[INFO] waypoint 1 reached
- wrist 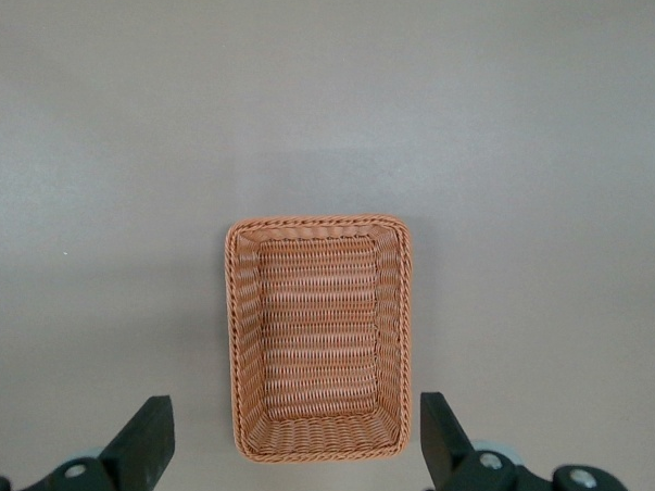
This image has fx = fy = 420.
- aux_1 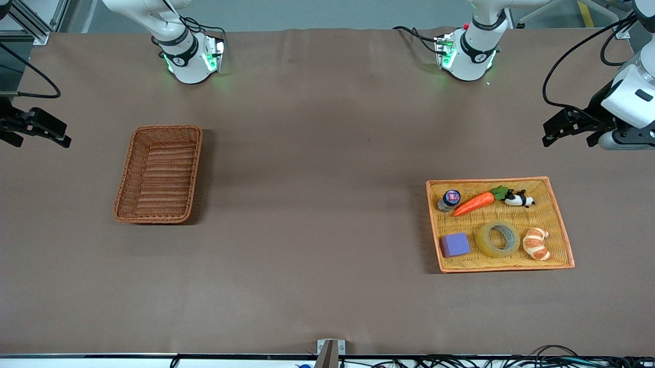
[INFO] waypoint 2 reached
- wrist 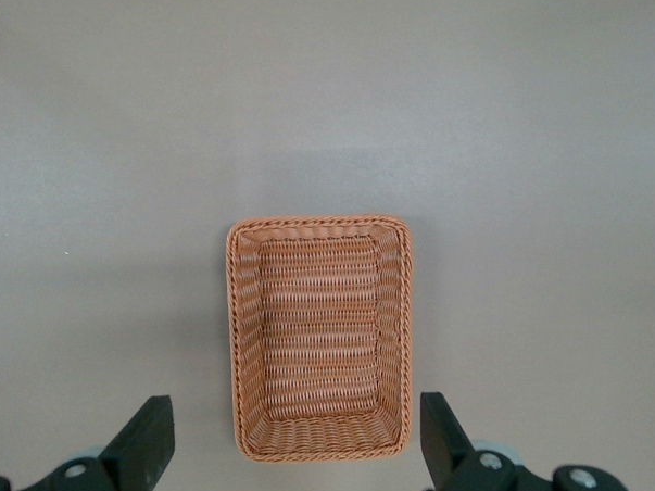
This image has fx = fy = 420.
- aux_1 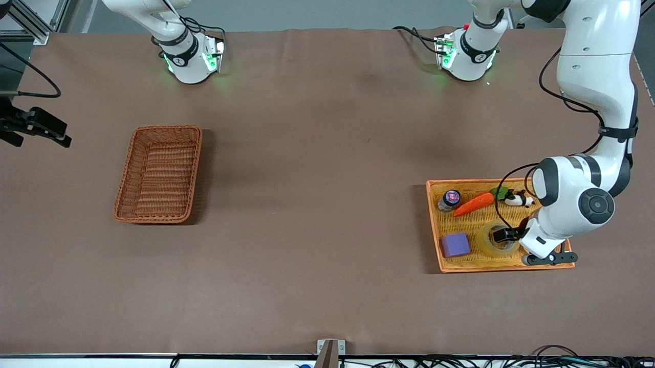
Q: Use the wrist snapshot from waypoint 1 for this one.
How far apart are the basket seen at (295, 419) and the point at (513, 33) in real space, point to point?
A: Approx. 65.0 cm.
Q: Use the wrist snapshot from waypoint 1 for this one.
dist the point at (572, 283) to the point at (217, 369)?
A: Approx. 54.7 cm.
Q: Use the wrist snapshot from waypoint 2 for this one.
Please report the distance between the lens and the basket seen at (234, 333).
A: Approx. 56.9 cm.
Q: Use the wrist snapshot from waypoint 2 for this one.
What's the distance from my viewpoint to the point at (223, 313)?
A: Approx. 62.1 cm.
